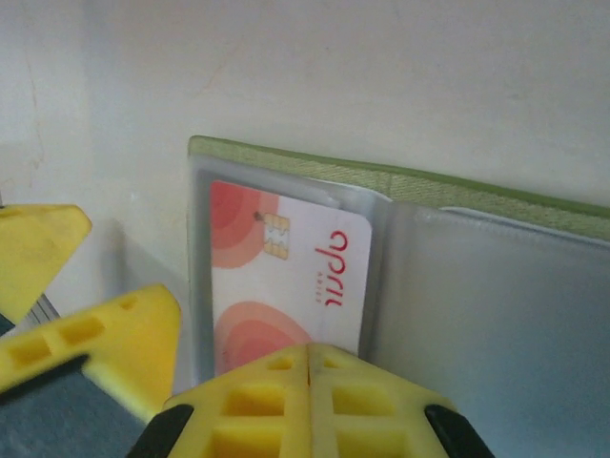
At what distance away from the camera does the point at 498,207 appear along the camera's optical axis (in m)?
0.071

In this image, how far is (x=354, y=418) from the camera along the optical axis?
6.0 centimetres

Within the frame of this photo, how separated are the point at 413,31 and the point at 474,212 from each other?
40mm

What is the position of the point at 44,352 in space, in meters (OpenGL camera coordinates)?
(-0.067, -0.032, -0.096)

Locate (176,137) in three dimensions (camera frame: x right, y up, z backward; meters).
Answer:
(-0.051, 0.036, -0.149)

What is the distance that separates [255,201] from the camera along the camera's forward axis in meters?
0.106

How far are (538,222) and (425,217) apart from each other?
0.067 feet

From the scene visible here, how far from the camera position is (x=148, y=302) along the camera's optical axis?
11.3 centimetres

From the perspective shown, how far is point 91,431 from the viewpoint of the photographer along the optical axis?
90mm

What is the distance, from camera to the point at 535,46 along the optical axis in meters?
0.064

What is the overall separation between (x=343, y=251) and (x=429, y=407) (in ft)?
0.124

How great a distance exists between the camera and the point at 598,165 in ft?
0.202

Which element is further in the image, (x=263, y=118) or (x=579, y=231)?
(x=263, y=118)

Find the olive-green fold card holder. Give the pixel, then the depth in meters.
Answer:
(477,181), 0.075 meters

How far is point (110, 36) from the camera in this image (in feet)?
0.569

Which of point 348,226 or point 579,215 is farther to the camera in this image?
point 348,226

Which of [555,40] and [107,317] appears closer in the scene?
[555,40]

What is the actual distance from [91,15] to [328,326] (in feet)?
0.630
